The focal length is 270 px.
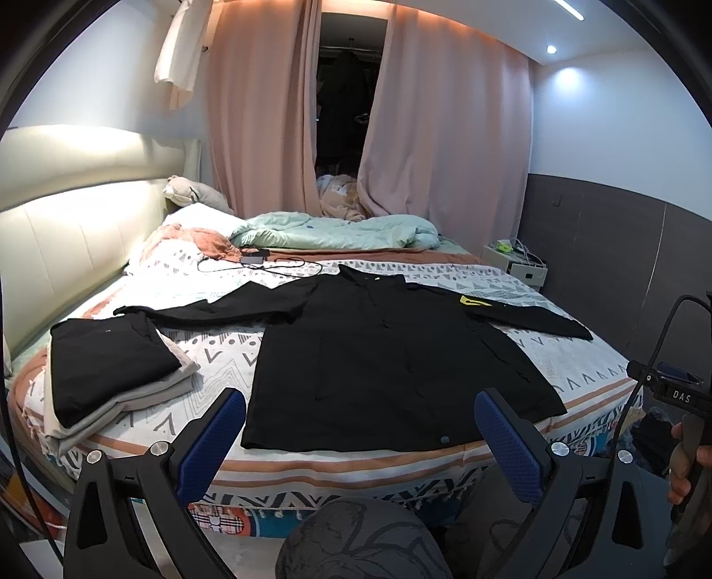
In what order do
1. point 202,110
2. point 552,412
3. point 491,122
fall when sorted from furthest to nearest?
point 491,122 → point 202,110 → point 552,412

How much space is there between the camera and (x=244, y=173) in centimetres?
161.0

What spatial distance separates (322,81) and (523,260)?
2.11 m

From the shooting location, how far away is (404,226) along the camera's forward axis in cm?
162.2

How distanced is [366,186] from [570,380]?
166.0 centimetres

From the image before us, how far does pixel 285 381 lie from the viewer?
1.433 feet

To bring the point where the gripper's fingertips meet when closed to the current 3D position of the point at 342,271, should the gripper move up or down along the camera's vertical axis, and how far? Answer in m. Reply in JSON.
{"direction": "up", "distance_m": 0.165}

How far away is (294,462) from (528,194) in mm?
2615

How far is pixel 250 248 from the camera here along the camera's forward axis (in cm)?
119.7

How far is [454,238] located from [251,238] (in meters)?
1.50

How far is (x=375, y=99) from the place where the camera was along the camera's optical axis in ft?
4.73

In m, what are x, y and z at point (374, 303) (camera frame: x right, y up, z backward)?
(0.050, 0.015, -0.772)

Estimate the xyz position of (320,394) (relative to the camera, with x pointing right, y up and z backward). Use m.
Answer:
(-0.058, -0.135, -0.419)

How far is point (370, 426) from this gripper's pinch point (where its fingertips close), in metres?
0.28

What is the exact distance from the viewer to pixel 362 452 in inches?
13.38

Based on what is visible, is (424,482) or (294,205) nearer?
(424,482)

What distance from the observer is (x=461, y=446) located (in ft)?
1.19

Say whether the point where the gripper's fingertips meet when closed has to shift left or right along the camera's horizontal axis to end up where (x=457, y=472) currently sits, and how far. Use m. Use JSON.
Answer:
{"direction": "right", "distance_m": 0.161}

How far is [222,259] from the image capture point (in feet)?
3.34

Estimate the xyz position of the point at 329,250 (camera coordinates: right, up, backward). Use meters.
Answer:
(-0.128, 0.274, -1.267)

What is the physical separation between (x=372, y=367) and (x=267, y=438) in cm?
23.8

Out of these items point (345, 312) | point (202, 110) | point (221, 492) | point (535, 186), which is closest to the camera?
point (221, 492)

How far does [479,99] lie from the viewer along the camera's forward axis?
1512mm

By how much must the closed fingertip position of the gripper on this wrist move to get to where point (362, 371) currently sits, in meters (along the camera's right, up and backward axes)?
(0.010, -0.077, -0.353)

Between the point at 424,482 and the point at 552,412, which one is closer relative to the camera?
the point at 424,482

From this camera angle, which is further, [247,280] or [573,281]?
[573,281]

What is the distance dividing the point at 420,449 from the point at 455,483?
0.403 ft
